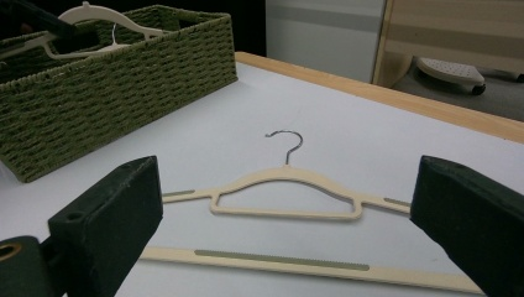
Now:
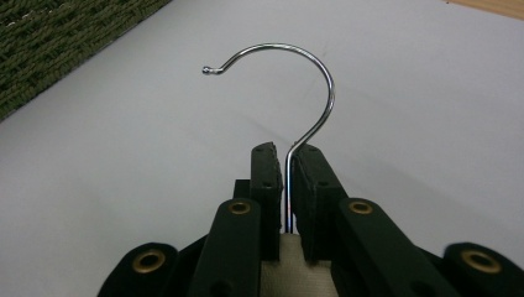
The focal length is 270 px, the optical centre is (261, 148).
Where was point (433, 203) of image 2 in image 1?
[338, 158]
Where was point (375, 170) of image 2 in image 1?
[316, 149]
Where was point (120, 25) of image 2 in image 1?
[196, 95]
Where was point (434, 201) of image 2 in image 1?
[339, 158]
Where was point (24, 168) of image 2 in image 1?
[148, 148]
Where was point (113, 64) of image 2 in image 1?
[192, 111]
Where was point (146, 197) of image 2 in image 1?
[213, 157]
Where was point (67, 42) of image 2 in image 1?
[172, 99]
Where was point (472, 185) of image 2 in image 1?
[355, 153]
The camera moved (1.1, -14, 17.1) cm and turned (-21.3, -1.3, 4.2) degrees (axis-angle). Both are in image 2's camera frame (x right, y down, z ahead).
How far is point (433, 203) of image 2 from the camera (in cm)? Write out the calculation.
Match in image 1: (338, 158)
Lens distortion: small
Corrected for the turn = (338, 158) rotated by (21.3, 1.3, -4.2) degrees = (346, 47)
Disparity in y = 47 - 203 = -156 px
Pixels from centre = 47 - 148 = -101 px
Depth = (focal length * move down - pixels from centre * move ahead) / disparity = (270 * (-14) - (-101) * 17.1) / (-156) = (-3780 - (-1727.1)) / (-156) = -2052.9 / (-156) = 13.2 cm
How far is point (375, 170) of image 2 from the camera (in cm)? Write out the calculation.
Match in image 1: (316, 149)
Lens distortion: small
Corrected for the turn = (316, 149) rotated by (21.3, 1.3, -4.2) degrees = (323, 39)
Disparity in y = 39 - 170 = -131 px
Pixels from centre = 39 - 148 = -109 px
Depth = (focal length * move down - pixels from centre * move ahead) / disparity = (270 * (-14) - (-109) * 17.1) / (-131) = (-3780 - (-1863.9)) / (-131) = -1916.1 / (-131) = 14.6 cm
